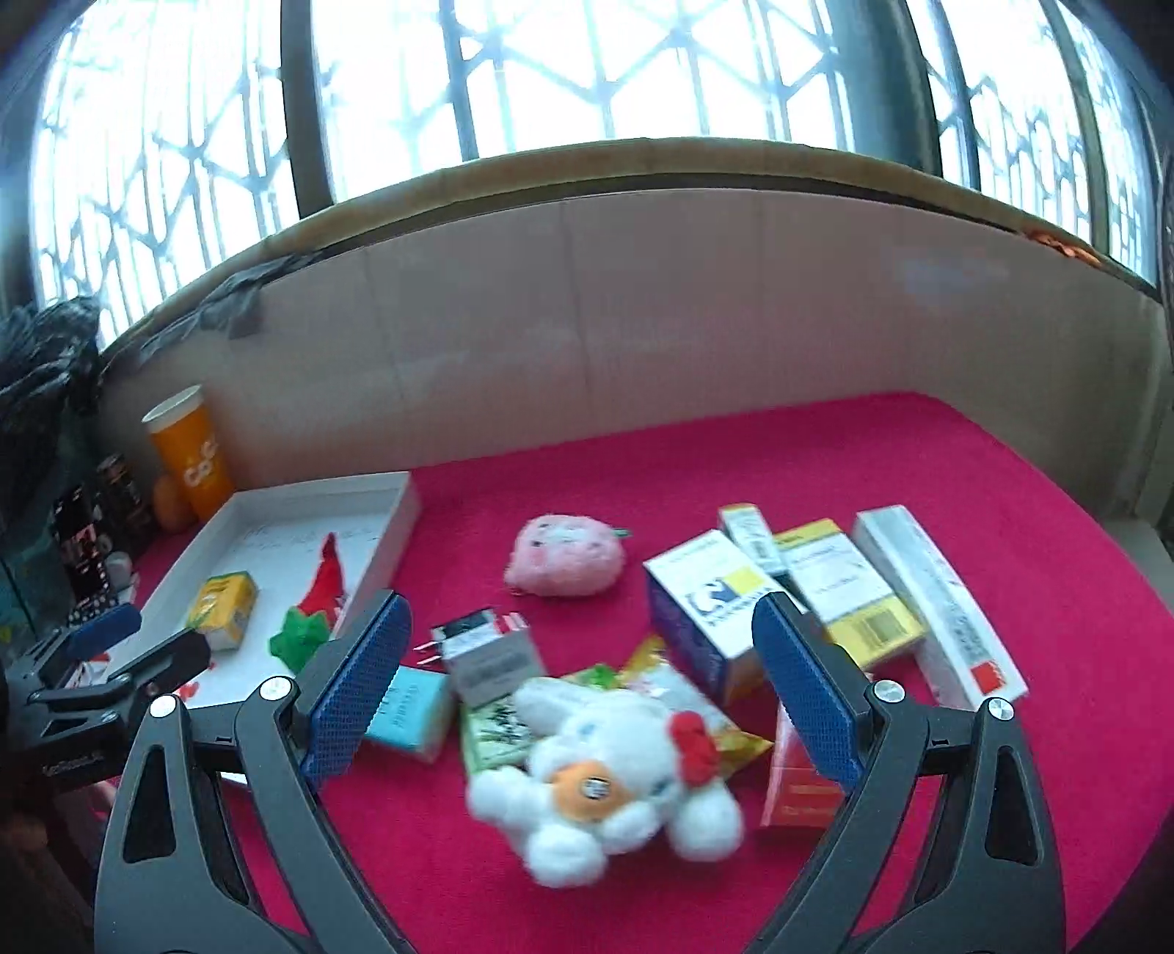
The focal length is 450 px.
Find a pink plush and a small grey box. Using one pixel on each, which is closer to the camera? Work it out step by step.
Pink plush: at (569, 555), depth ≈ 27.6 cm
Small grey box: at (492, 660), depth ≈ 22.1 cm
Compare the depths: 22.1 < 27.6
Closer: small grey box
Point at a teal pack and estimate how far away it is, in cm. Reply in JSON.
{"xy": [411, 709], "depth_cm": 20.3}
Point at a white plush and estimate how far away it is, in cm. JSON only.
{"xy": [608, 777], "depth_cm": 13.9}
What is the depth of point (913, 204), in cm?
39.2
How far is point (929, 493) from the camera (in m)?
0.310
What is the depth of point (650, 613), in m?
0.261
